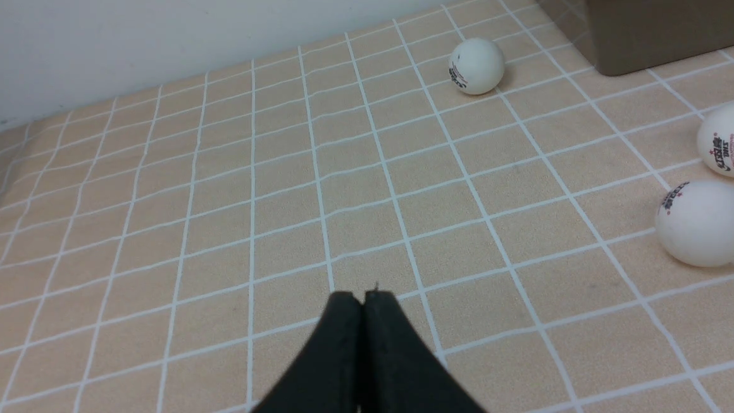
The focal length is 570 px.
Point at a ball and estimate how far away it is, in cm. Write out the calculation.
Location: (703, 219)
Endpoints: (703, 180), (703, 266)
Size in the image = 266 − 180 = 86 px
True size ≈ 3.9 cm
Depth = focal length × true size ÷ size in the image = 570 × 3.9 ÷ 86 = 25.8 cm
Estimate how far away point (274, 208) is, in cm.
38.2
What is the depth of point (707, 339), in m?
0.244
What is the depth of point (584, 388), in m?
0.242
